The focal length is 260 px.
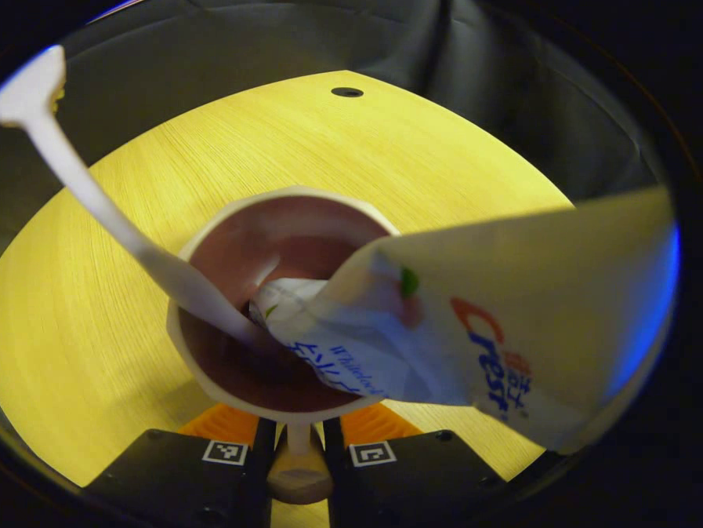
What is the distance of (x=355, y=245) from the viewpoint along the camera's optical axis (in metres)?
0.100

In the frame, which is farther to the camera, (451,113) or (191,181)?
(451,113)

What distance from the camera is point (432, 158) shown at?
270mm

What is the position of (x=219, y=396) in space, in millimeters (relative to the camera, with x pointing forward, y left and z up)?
(57, 37, -45)

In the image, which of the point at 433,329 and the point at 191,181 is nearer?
the point at 433,329

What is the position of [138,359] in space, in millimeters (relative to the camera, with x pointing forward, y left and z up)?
(126, 157, -84)

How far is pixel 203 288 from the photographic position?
0.062 meters

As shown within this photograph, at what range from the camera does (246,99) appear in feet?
0.964

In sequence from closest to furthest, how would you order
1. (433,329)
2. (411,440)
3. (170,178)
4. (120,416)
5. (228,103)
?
(433,329) < (411,440) < (120,416) < (170,178) < (228,103)

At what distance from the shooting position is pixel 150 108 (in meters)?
0.207

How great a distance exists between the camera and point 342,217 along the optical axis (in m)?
0.092

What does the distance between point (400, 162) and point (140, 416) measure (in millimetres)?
366

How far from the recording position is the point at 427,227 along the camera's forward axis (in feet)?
0.719

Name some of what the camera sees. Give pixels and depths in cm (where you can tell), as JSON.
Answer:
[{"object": "toothpaste", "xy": [492, 311]}, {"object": "toothbrush", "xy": [76, 176]}, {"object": "cup", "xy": [280, 238], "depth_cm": 9.6}]

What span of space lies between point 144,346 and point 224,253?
0.143m

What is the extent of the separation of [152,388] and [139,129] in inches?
15.79

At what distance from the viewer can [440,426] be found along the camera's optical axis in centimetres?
14.4

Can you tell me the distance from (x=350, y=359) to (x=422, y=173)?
25.0cm
